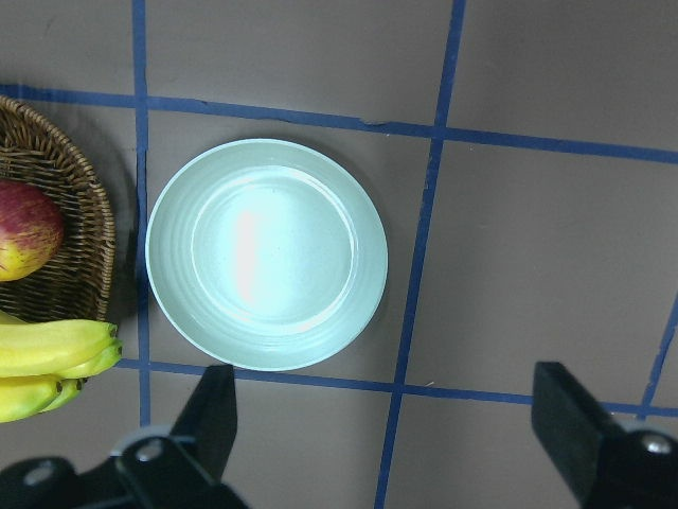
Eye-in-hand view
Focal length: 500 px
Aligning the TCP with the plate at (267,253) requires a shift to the left.
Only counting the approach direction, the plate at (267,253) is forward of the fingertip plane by 26.4 cm.
